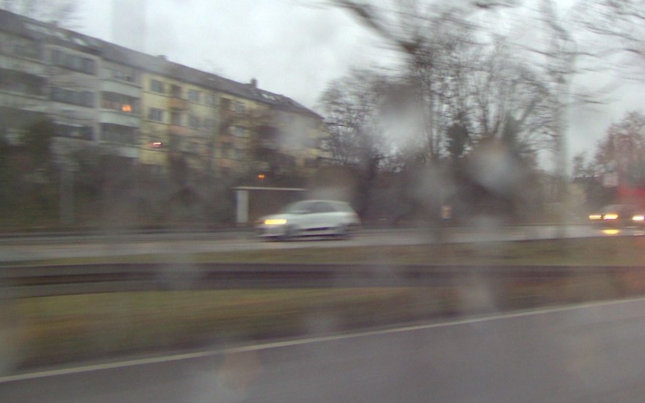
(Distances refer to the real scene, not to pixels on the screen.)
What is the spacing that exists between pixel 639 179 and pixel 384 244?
160 feet

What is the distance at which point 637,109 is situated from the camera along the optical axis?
174ft

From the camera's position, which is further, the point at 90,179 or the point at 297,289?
the point at 90,179

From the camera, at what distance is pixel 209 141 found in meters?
36.1

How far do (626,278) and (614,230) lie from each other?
12.4 m

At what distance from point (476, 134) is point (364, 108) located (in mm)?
14792

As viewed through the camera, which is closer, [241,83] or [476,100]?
[241,83]

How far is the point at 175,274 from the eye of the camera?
6532mm

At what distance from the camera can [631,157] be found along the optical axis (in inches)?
2103

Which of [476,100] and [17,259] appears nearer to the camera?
[17,259]

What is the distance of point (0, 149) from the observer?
31329mm

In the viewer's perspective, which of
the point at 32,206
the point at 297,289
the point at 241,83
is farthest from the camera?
the point at 241,83

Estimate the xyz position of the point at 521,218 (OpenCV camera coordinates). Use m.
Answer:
(15.18, 1.20, 42.23)

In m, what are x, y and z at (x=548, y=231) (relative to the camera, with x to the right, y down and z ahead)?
(7.53, 0.98, 18.40)

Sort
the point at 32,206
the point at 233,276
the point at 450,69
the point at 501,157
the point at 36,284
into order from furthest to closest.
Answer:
the point at 501,157 > the point at 32,206 > the point at 450,69 > the point at 233,276 > the point at 36,284

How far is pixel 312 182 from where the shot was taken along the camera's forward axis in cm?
3873

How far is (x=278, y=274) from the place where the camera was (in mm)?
7070

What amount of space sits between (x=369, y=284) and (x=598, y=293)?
3418 mm

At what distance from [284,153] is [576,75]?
23.9 metres

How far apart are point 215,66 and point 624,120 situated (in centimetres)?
3902

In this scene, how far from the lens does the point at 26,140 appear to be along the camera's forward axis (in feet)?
116

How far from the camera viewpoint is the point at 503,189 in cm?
4571

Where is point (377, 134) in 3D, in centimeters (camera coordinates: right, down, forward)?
(372, -426, 3755)
